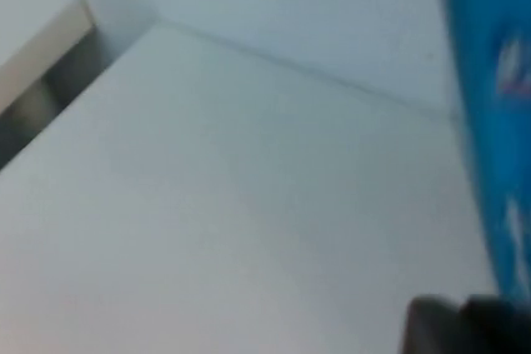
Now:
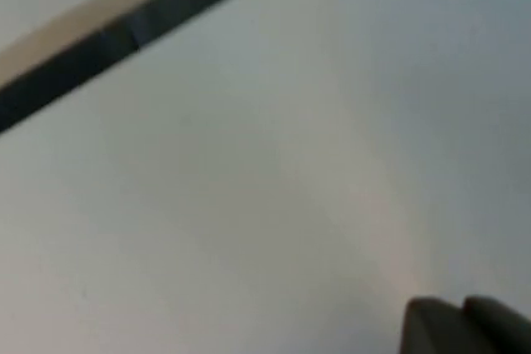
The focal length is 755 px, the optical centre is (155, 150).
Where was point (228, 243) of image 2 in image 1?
out of view
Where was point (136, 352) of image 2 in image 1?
out of view
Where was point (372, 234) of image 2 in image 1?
out of view
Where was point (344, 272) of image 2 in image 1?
out of view
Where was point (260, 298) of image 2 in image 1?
out of view
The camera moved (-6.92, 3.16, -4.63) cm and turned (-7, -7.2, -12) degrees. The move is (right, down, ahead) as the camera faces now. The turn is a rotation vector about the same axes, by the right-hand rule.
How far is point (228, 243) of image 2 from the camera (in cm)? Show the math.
Same point in image 1: out of view, so can't triangulate
Depth by eye ≈ 41.9 cm
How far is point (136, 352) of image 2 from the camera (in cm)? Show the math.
Same point in image 1: out of view, so can't triangulate
Depth by eye ≈ 39.5 cm
